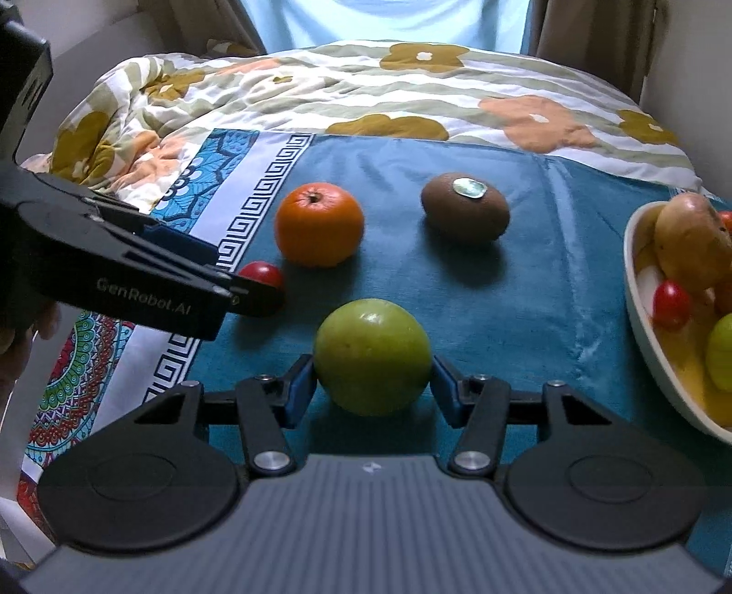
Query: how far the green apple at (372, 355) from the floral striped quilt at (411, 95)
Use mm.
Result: About 804mm.
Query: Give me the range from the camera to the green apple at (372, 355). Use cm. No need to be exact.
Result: About 11cm.
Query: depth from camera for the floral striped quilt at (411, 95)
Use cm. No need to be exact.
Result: About 75cm.
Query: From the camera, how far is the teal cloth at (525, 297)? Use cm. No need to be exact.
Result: About 20cm.
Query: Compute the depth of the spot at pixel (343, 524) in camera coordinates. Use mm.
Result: About 42mm.
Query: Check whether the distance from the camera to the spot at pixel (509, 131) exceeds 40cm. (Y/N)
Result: Y.
